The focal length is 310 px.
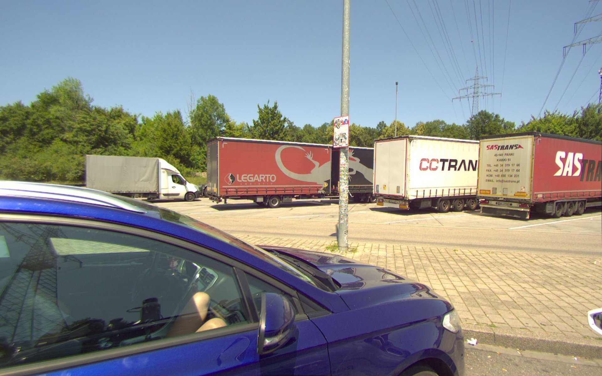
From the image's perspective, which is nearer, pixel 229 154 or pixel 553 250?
pixel 553 250

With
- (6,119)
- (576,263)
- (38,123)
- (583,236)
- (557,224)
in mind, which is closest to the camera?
(576,263)

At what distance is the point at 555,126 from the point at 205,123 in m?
42.6

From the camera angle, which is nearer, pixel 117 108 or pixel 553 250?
pixel 553 250

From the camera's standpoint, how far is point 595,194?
64.6ft

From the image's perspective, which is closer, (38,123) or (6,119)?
(6,119)

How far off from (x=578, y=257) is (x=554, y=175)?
12.1m

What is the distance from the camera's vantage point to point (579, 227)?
1207 centimetres

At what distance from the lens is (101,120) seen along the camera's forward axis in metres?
38.1

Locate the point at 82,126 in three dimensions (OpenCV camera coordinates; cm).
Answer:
(-2537, -708, 3545)

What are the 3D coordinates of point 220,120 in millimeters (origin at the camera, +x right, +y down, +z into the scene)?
(-11177, -8989, 41500)

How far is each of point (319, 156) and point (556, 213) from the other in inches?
536

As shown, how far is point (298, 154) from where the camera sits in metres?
19.9

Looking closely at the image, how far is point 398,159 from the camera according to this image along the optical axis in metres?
16.2

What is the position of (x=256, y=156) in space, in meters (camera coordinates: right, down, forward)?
(-2.80, -1.93, 18.47)

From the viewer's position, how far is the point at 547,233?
10.4m

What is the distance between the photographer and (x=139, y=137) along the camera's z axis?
43.7 metres

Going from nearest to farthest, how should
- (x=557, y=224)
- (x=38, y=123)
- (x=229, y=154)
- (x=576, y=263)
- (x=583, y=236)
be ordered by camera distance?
(x=576, y=263)
(x=583, y=236)
(x=557, y=224)
(x=229, y=154)
(x=38, y=123)

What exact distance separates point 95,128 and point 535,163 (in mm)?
40755

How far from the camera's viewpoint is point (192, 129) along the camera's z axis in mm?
41377

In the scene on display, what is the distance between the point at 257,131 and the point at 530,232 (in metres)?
37.2

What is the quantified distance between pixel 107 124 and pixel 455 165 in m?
38.2

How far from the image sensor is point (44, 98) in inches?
1713
